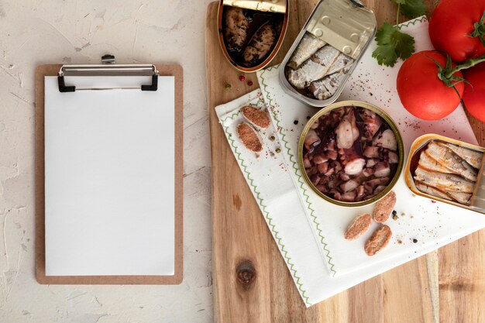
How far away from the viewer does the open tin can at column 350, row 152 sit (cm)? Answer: approx. 66.3 cm
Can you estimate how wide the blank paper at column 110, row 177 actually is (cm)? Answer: approx. 13.5 cm
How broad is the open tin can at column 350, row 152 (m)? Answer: approx. 0.106 m
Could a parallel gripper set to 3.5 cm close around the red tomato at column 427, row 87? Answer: no
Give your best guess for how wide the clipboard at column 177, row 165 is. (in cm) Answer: approx. 15.5 cm
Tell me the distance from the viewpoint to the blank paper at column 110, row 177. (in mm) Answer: approx. 694 mm
